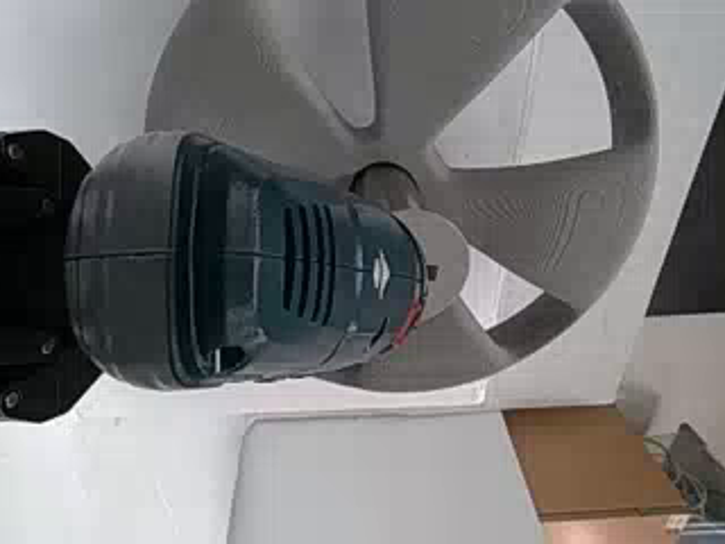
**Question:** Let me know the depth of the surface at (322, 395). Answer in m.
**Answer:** 0.453 meters from the camera.

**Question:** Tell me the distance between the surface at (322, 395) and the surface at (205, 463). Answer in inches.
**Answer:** Around 21.5 inches, point to point.

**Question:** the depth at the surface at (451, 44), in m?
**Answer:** Its depth is about 0.233 meters.

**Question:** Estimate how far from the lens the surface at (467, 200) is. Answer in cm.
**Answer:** Approximately 28.4 centimeters.

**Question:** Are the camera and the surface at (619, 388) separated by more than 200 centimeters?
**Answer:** No.

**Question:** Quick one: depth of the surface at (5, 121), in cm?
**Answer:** About 31.4 centimeters from the camera.

